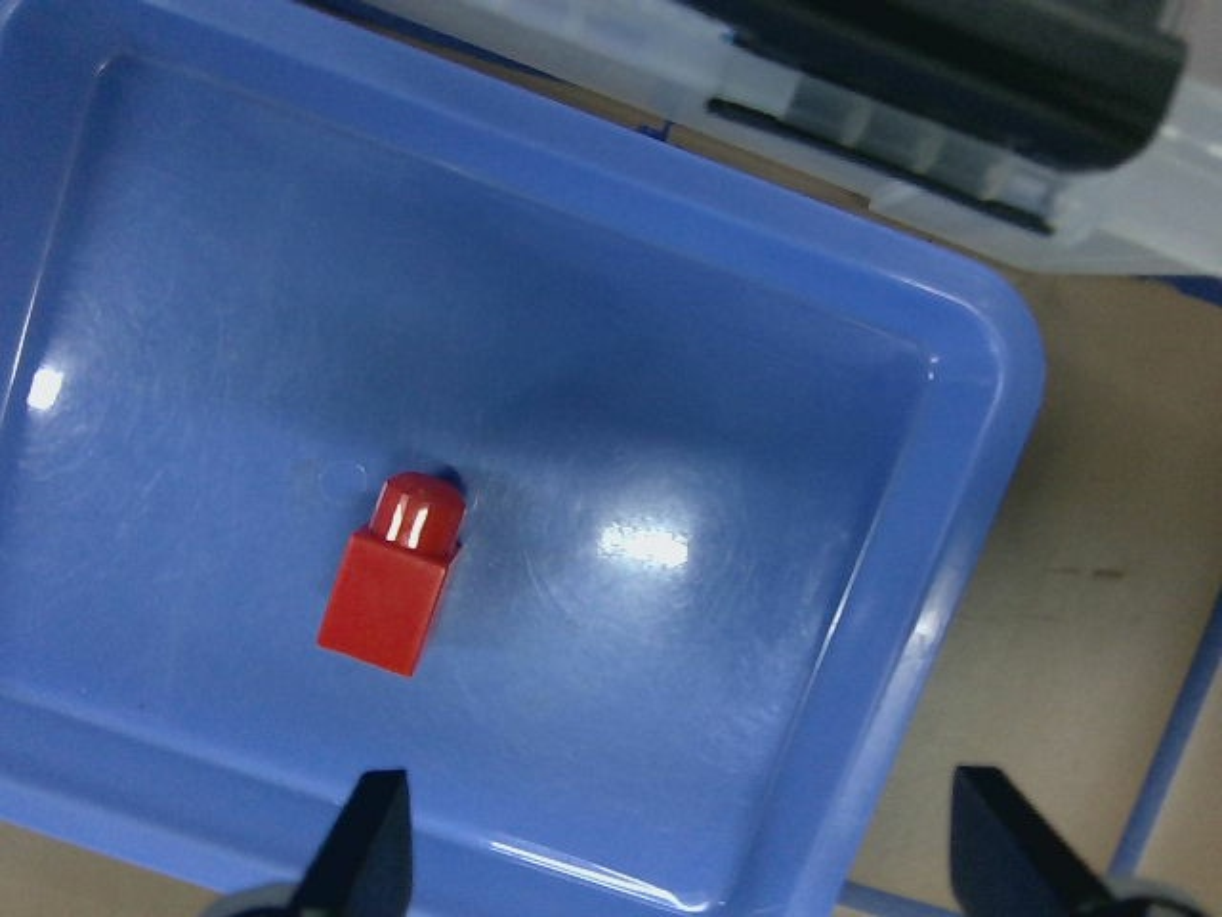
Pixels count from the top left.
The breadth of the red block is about 30 mm.
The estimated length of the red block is 58 mm.
